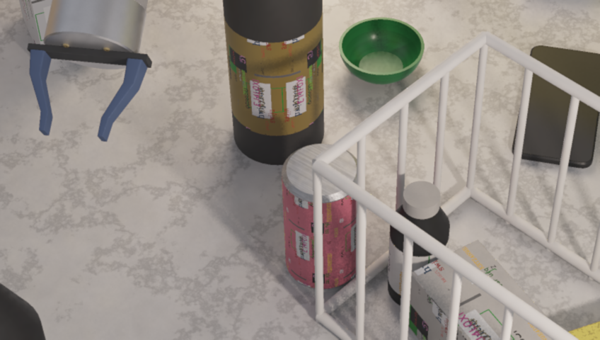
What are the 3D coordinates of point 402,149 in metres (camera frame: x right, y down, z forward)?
(0.084, -0.016, 1.126)

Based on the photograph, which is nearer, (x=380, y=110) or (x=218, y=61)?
(x=380, y=110)

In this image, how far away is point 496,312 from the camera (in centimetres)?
109.4

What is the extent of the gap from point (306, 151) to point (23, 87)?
0.376 metres

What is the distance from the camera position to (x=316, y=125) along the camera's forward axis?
129.7 centimetres

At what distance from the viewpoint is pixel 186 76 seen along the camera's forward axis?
1394 millimetres

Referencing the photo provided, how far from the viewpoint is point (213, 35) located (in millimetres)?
1435

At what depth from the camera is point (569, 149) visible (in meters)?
1.133

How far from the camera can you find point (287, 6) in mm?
1167

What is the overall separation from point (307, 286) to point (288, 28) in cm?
22.4

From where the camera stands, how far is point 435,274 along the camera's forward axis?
3.679 feet

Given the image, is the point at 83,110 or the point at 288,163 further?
the point at 83,110

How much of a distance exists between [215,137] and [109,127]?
0.255 metres

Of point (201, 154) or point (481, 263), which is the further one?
point (201, 154)

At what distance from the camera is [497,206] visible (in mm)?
1251

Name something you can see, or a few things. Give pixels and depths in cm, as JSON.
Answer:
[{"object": "can", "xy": [332, 219], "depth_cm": 113.4}, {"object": "bowl", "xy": [381, 49], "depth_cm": 140.7}]

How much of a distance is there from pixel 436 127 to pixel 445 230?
0.225 meters

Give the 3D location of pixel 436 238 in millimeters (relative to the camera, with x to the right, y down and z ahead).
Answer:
(111, 56, 1126)
